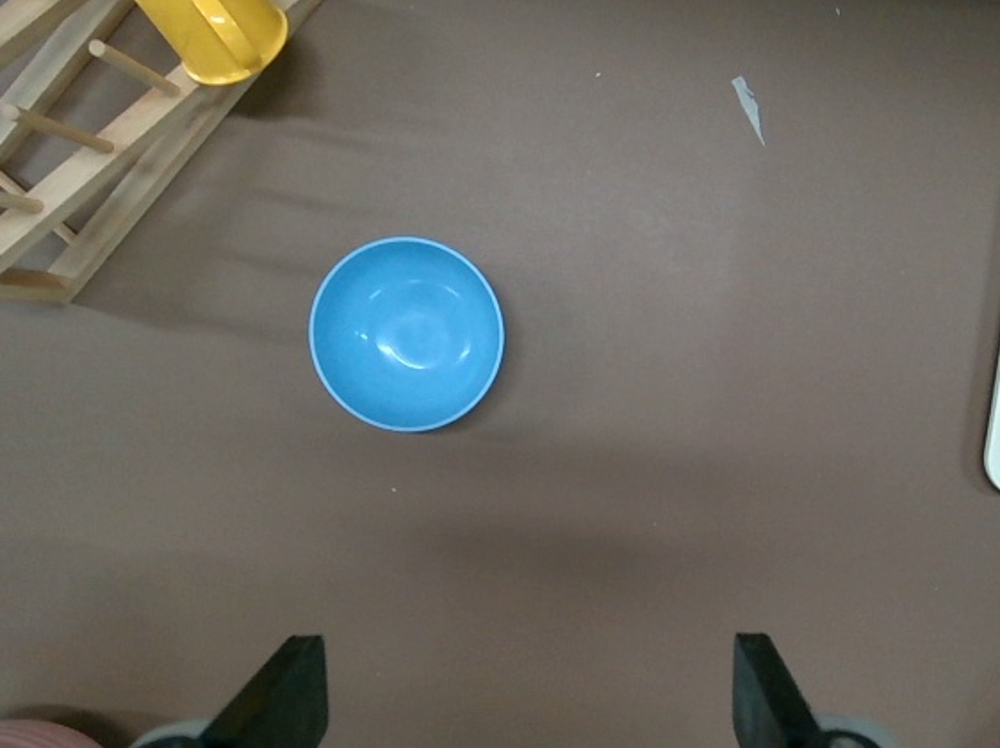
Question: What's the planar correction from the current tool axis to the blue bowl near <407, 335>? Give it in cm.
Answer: Left 11.7 cm and up 7.0 cm

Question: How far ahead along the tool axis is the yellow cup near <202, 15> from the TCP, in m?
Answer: 0.265 m

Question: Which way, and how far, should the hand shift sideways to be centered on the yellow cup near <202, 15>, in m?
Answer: Left 0.212 m

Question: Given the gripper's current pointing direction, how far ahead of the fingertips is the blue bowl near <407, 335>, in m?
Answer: 0.361 m

